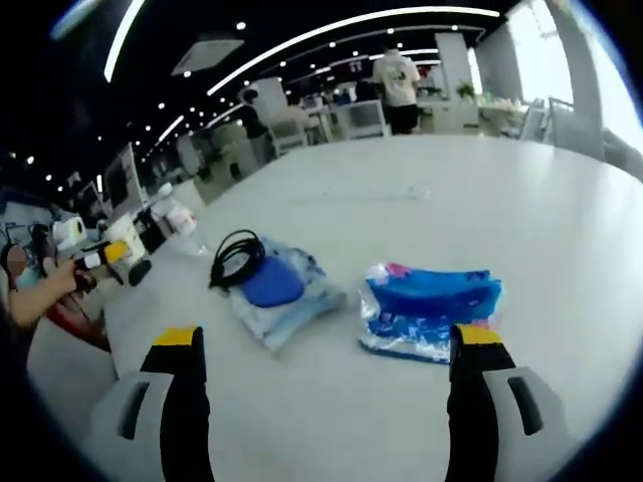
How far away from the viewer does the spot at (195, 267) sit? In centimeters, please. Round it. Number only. 38
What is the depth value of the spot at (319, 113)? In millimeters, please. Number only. 3284
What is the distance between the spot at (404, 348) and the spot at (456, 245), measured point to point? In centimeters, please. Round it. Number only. 17
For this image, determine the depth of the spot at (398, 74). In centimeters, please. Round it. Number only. 183
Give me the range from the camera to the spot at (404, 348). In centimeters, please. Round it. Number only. 16
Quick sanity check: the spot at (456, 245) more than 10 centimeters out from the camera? Yes.
